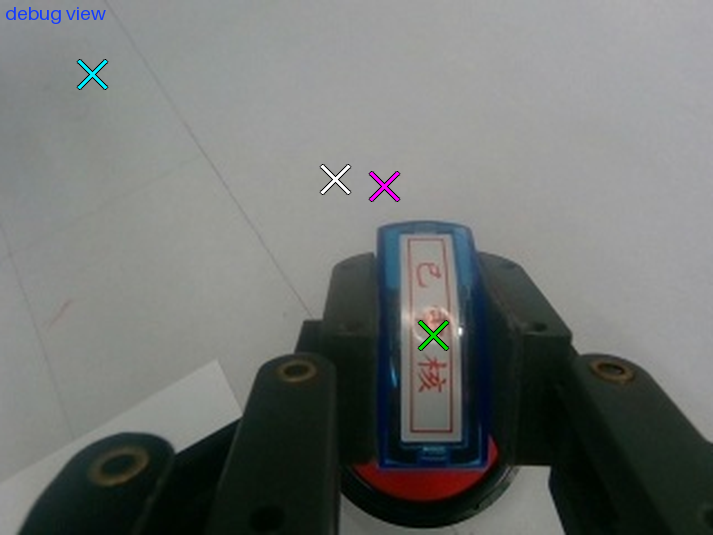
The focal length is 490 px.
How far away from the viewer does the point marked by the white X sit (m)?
I'd say 0.212 metres.
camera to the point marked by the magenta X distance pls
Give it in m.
0.208 metres or so.
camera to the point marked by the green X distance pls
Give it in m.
Around 0.088 metres.
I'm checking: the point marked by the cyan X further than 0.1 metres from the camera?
Yep.
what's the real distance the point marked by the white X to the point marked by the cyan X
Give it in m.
My estimate is 0.153 metres.
